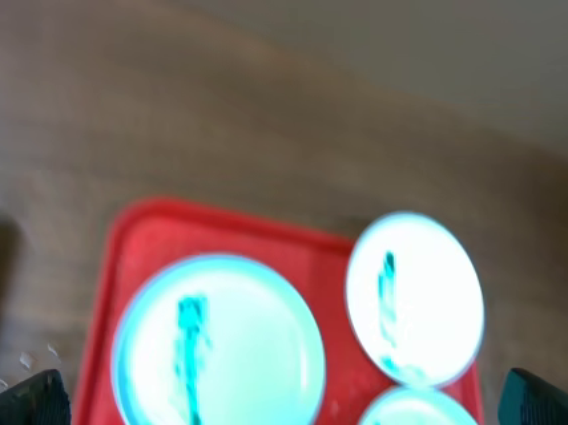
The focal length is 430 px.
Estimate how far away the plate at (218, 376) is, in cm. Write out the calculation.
True span ≈ 18.6 cm
Opposite edges: (112, 365), (323, 365)
Span in the image = 323 - 112 = 211 px
Depth = focal length * true span / span in the image = 430 * 18.6 / 211 = 37.9 cm
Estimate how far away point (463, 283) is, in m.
0.51
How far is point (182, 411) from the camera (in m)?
0.35
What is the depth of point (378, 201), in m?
0.53
